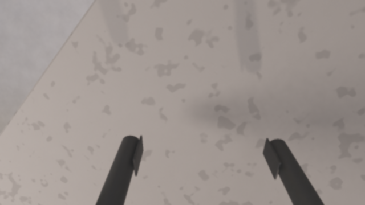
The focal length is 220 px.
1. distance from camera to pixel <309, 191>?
The camera sees pixel <309, 191> at a depth of 7.7 cm.
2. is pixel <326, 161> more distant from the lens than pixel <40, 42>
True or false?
False.
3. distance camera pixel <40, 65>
Pixel <40, 65> appears at a camera distance of 103.9 cm.
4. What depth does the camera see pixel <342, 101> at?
In this image, the depth of pixel <342, 101> is roughly 11.9 cm.
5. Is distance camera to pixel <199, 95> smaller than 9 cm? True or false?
False.
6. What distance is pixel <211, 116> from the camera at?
The distance between the lens and pixel <211, 116> is 13.2 cm.
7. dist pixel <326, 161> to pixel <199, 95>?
A string stretched from pixel <326, 161> to pixel <199, 95> would measure 8.6 cm.
